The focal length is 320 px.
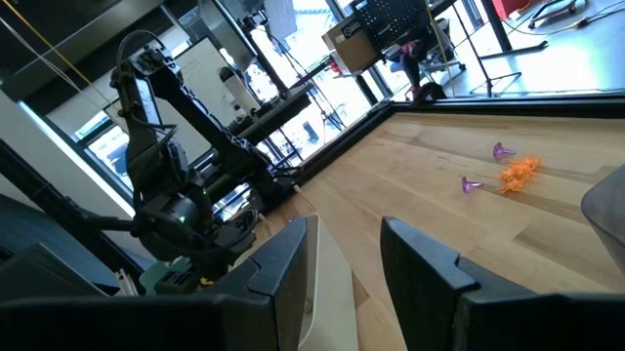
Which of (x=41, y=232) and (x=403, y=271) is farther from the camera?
(x=41, y=232)

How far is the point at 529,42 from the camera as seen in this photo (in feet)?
9.47

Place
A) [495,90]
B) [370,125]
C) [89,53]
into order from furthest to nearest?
[89,53]
[495,90]
[370,125]

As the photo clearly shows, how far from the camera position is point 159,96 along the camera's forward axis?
60.8 centimetres

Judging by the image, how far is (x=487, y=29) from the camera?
3.27m

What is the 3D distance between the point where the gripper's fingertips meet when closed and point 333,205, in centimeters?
47.0

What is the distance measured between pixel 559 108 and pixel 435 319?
0.43m

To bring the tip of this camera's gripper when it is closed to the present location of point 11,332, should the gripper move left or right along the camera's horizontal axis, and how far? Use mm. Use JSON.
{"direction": "left", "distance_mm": 45}

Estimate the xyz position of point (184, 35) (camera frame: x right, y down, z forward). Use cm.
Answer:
(-147.6, -154.3, 344.9)

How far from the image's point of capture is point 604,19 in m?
2.38

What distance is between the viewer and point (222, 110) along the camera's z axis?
3.35m

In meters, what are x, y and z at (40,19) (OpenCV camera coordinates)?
(-2.766, -1.562, 3.119)

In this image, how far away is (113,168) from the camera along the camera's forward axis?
11.484 ft

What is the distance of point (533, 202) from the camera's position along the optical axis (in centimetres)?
30.9

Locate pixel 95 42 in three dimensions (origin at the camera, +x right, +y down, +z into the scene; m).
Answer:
(-2.335, -1.398, 3.272)

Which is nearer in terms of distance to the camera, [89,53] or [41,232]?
[41,232]

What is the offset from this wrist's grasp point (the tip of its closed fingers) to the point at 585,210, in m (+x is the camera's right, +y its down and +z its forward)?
(0.143, 0.001, 0.071)

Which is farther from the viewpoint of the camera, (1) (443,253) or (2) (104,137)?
(2) (104,137)

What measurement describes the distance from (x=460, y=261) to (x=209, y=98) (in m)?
3.55

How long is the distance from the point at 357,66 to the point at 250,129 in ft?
4.85

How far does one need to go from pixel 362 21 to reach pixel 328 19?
4.436 ft

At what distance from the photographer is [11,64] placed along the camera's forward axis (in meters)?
3.14

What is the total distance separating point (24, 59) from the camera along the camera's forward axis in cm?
315.5

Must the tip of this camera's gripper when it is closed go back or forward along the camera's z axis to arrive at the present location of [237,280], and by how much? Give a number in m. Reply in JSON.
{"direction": "back", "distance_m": 0.046}

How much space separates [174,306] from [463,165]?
1.488 feet

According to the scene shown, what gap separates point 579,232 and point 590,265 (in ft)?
0.11

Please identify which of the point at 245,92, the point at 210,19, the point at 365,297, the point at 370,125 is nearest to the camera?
the point at 365,297
